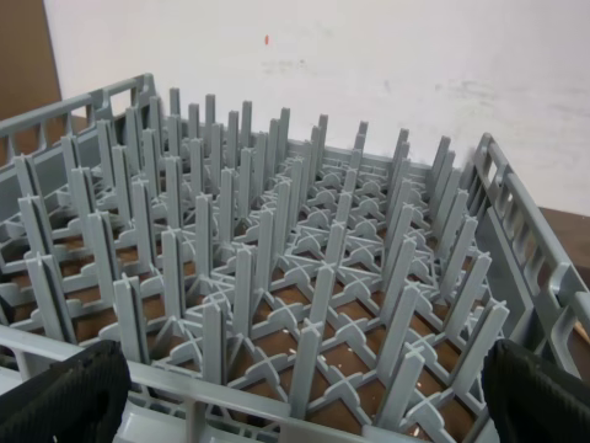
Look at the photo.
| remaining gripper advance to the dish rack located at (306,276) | 224 mm |
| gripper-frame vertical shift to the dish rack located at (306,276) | down by 125 mm |
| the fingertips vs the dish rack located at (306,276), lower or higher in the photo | lower |
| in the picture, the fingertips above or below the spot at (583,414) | above |
